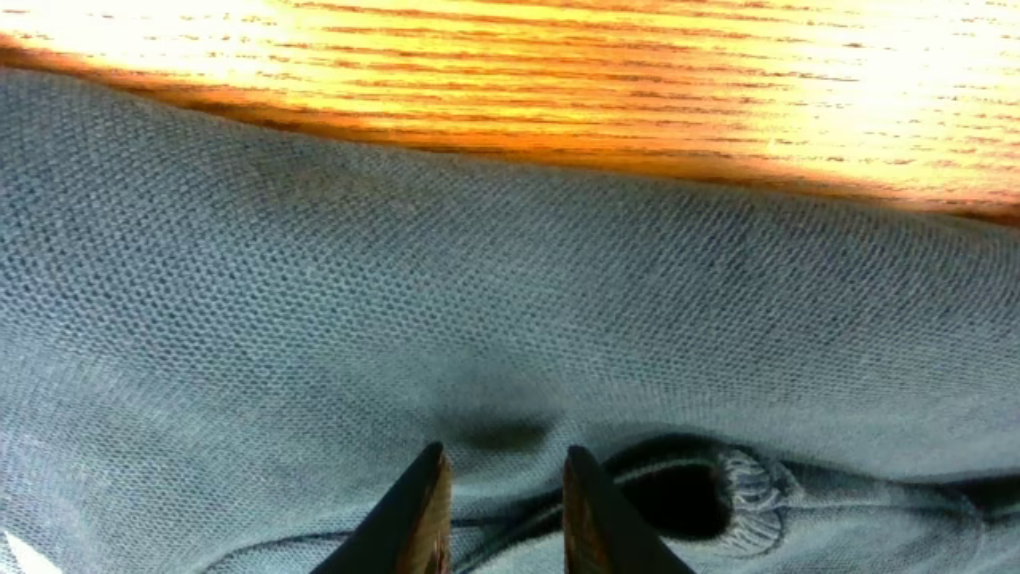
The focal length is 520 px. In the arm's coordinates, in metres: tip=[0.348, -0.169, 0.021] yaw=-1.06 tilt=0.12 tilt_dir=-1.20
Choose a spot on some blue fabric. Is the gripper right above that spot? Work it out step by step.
Blue fabric: pixel (298, 303)
Where the gripper would land: (503, 455)
Error right in the picture ≈ -0.028 m
Error up in the picture ≈ 0.040 m
Picture right, in the arm's axes = (cos(yaw), sin(yaw)) = (cos(-1.06), sin(-1.06)) = (0.489, -0.872)
Picture up, in the arm's axes = (-sin(yaw), cos(yaw)) = (0.872, 0.489)
Move = error right × picture right + error up × picture up = -0.028 × (0.489, -0.872) + 0.040 × (0.872, 0.489) = (0.021, 0.044) m
New position = tip + move = (0.348, -0.169) + (0.021, 0.044) = (0.369, -0.125) m
Distance to move = √(0.021² + 0.044²) = 0.049 m
Lined up (within 0.02 m)? 0.049 ≥ 0.02, so no
